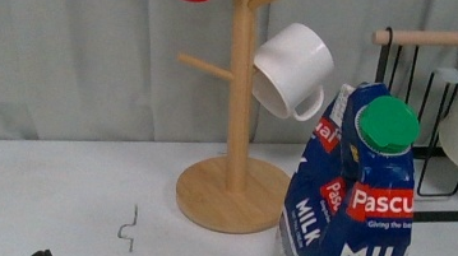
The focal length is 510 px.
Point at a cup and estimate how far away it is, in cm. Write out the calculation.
Location: (292, 64)
Edges: (277, 115), (305, 26)
Apparent span = √((305 - 277)² + (115 - 26)²) = 93 px
Physical span ≈ 9.0 cm
Distance = focal length × physical span / apparent span = 510 × 9.0 / 93 = 49.4 cm
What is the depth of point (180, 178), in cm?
55.9
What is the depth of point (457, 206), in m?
0.543
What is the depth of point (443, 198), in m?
0.553
